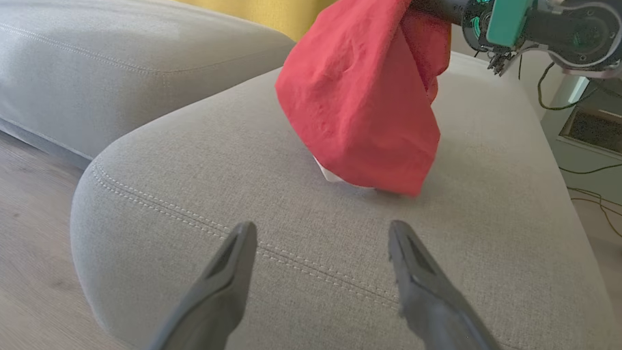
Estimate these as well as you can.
### Could you figure out which of point <191, 65> and the red garment @ <368, 91> is farther away?
point <191, 65>

### Need depth of point <21, 185> from the camera.
0.798m

### Camera-wise, point <477, 115> or point <63, 5>, which is closer?
point <477, 115>

### What distance separates point <618, 114> from the camera?
1.078m

### How far off is point <522, 167> from whoever took this picture?
0.390m

### Check whether the distance from the camera to point <514, 288> exceeds 0.35m.
no

